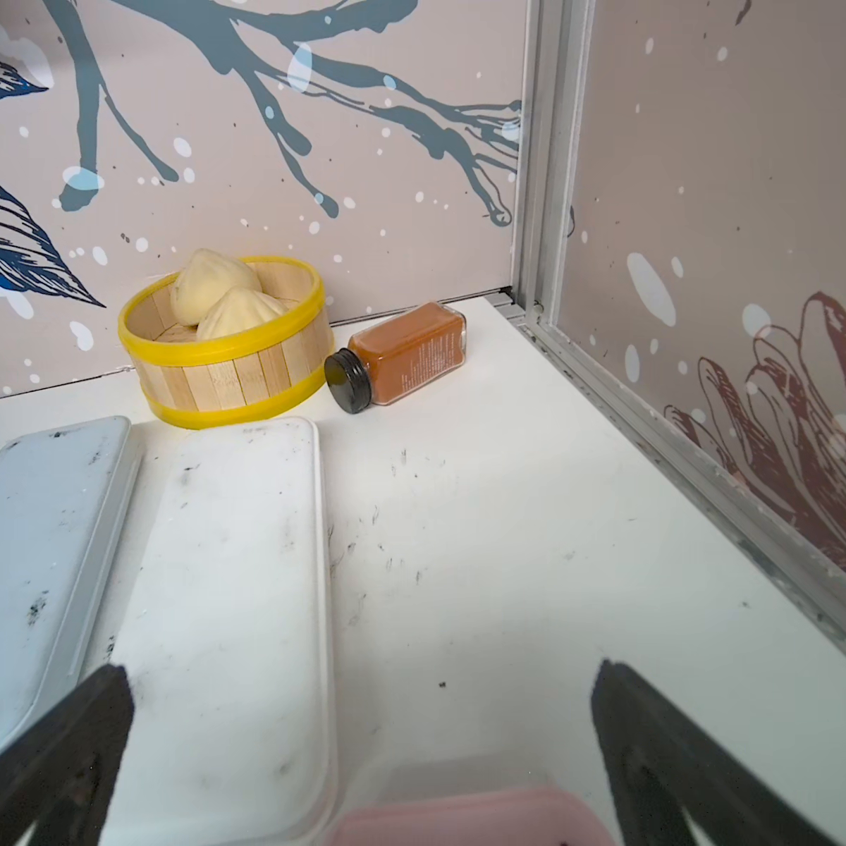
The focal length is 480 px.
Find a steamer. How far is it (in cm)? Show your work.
Position in the image: (230, 382)
Edges: (134, 365), (328, 322)
Apparent size = √((328 - 134)² + (365 - 322)²) = 199 px
Real size ≈ 14.5 cm
Distance from the camera = focal length · real size / apparent size = 480 · 14.5 / 199 = 35.0 cm
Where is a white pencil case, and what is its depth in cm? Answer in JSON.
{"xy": [230, 586], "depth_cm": 21.2}
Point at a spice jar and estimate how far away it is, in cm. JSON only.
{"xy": [403, 350], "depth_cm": 33.7}
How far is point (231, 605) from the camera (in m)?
0.204
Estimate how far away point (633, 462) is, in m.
0.283
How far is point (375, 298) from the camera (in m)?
0.502
